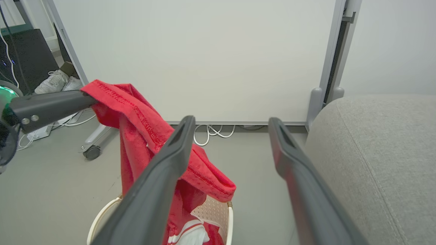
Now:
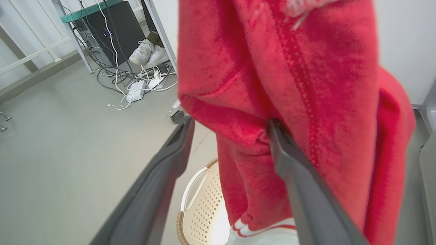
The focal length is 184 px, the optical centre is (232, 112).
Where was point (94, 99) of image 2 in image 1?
out of view
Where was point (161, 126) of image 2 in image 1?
[73, 163]
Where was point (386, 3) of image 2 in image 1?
[267, 48]
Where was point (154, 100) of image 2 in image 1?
[63, 136]
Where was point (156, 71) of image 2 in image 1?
hidden
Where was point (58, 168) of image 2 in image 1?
out of view
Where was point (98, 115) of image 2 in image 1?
out of view
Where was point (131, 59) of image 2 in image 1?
[37, 91]
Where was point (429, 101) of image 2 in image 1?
[309, 118]
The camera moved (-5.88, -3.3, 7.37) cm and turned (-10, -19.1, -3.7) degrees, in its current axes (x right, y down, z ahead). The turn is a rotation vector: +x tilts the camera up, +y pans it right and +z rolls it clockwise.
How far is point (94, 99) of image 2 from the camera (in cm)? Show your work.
Same point in image 1: out of view, so can't triangulate
Depth by eye: about 130.0 cm
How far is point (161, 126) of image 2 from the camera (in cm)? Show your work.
Same point in image 1: (73, 163)
Lens distortion: too large to triangulate
Depth by eye: about 90.0 cm
